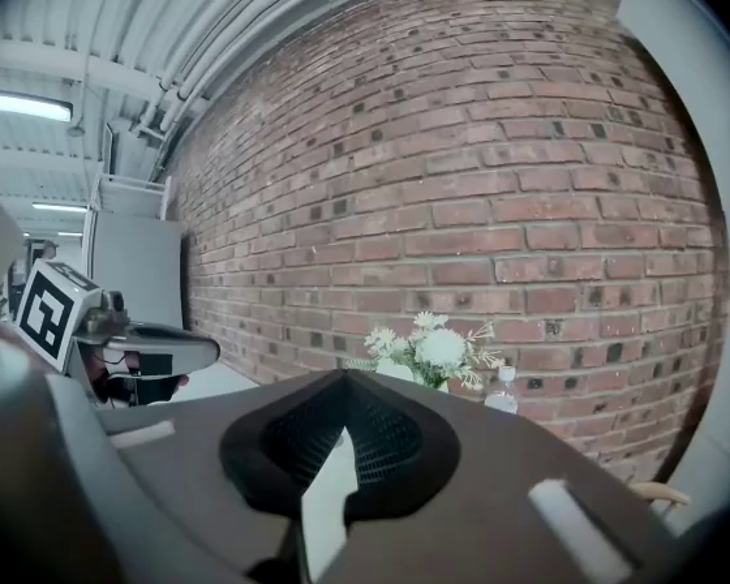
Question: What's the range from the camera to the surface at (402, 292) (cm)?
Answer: Estimated at 42.3 centimeters.

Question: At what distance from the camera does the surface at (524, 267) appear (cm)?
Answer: It's 31.8 centimeters away.

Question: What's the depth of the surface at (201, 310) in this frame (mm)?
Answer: About 875 millimeters.

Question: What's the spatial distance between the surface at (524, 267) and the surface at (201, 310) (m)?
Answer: roughly 1.322 meters

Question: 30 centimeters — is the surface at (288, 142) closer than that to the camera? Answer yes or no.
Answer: No.

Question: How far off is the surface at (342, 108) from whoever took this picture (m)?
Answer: Maybe 0.440 meters.

